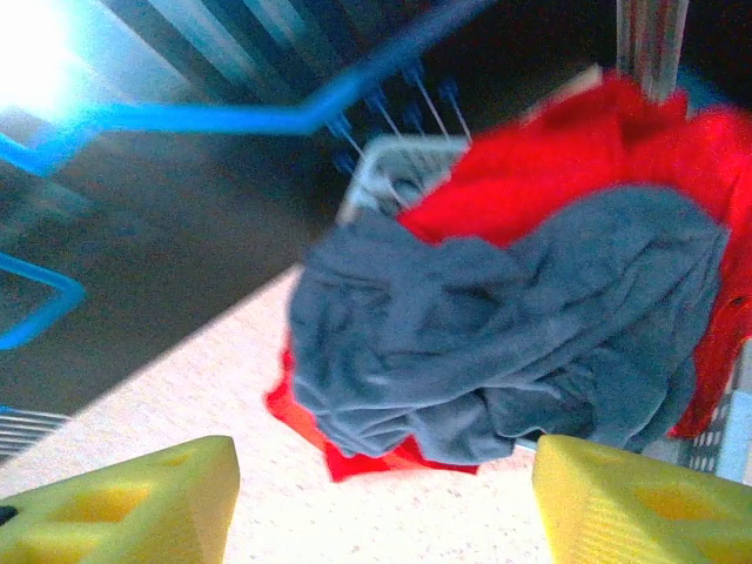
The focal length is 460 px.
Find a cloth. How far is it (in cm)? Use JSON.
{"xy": [463, 346], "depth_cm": 24.6}
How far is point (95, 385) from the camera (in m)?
0.564
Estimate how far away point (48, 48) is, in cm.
26.6
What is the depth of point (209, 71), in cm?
30.9
